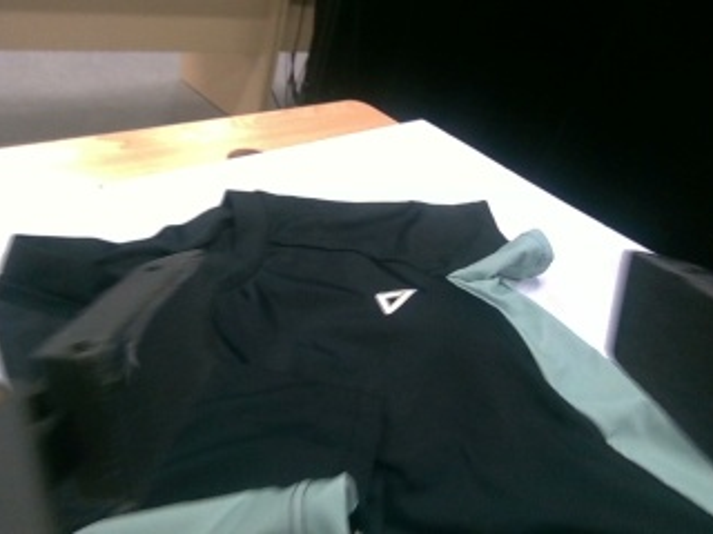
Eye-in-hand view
the spot at (324, 221) depth (millimetres):
343
line length the spot at (393, 406) to the spot at (324, 221) (millimetres):
158
the spot at (370, 210)/the spot at (112, 123) farther from lens:
spot at (112, 123)
nearest to cam (the spot at (348, 472)|the spot at (152, 25)):
spot at (348, 472)
the spot at (108, 241) vs the spot at (393, 406) depth delta (millimetres):
44
